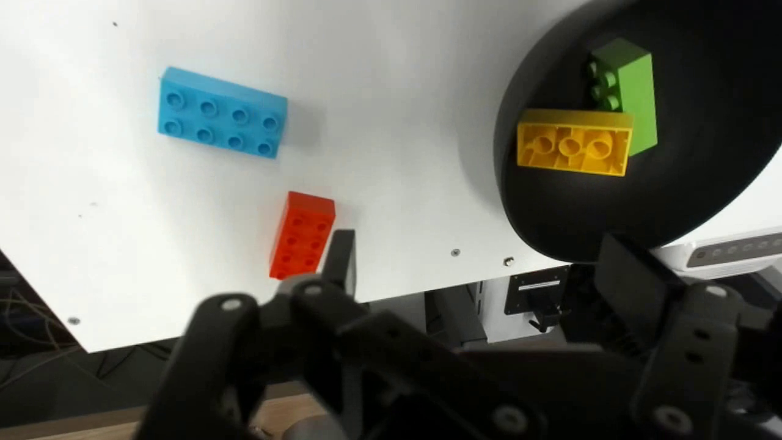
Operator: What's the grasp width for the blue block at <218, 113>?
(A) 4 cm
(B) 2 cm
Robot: (A)
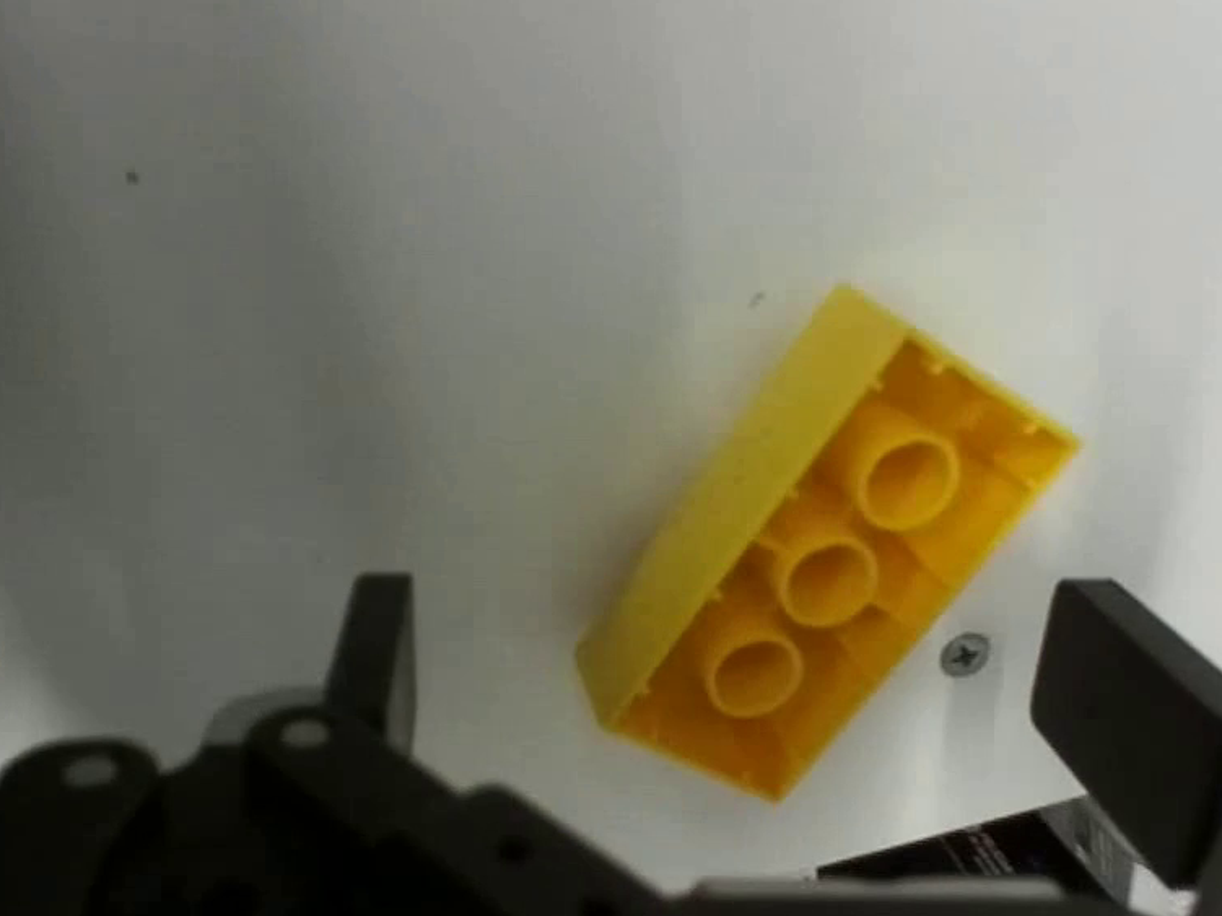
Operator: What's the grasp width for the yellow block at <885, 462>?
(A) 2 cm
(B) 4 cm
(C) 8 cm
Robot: (B)
